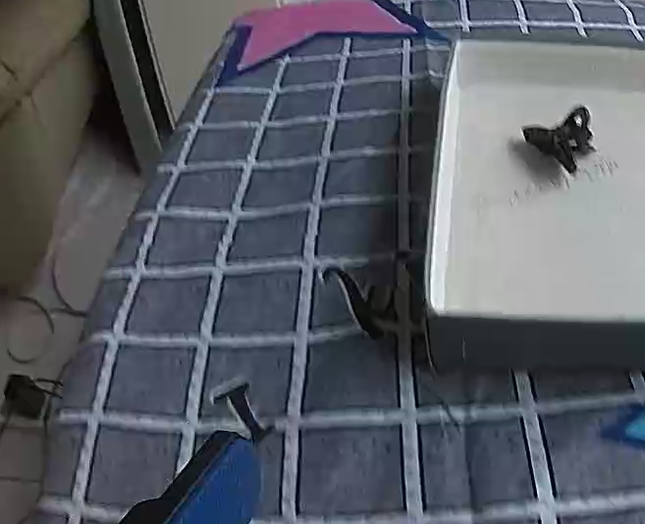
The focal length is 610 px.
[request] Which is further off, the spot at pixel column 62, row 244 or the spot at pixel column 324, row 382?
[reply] That would be the spot at pixel column 62, row 244.
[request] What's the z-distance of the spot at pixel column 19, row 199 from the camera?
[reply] About 87.2 centimetres from the camera.
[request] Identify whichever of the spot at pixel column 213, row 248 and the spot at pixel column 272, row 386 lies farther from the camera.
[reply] The spot at pixel column 213, row 248, by depth.
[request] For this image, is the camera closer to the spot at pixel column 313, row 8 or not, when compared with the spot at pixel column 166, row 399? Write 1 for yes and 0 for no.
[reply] 0
